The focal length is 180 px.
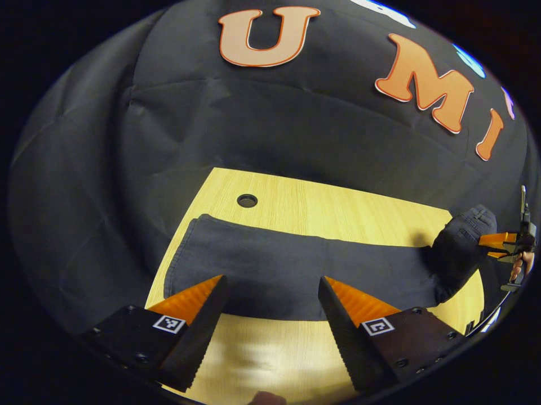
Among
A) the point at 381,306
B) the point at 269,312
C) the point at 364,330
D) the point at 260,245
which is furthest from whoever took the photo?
the point at 260,245

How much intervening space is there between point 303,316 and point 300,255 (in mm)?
68

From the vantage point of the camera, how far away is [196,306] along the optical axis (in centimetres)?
8.4

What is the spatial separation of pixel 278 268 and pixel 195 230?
3.56 inches

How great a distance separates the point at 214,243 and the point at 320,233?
11.5cm

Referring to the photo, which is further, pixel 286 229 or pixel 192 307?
pixel 286 229

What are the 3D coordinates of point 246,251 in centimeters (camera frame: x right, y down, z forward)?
(-2.2, 5.1, 16.1)

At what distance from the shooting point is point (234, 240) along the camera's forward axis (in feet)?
0.55

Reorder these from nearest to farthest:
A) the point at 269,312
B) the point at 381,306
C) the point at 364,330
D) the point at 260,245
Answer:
1. the point at 364,330
2. the point at 381,306
3. the point at 269,312
4. the point at 260,245

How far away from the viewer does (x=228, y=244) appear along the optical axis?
0.535 feet

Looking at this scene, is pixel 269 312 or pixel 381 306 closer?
pixel 381 306

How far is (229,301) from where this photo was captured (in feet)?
0.41

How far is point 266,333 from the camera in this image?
106 millimetres

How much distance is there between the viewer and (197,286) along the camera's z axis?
0.359 feet

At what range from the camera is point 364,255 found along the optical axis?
6.91 inches

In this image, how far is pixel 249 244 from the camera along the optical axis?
16.8 centimetres

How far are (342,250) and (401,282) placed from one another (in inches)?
3.56

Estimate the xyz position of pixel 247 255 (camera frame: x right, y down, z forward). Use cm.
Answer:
(-2.2, 5.5, 15.8)

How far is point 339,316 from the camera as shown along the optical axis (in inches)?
3.07

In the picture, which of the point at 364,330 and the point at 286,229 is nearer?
the point at 364,330

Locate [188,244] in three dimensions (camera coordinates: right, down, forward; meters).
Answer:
(-0.077, 0.045, 0.152)

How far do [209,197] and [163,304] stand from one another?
15.9 centimetres

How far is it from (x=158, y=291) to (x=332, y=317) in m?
0.14
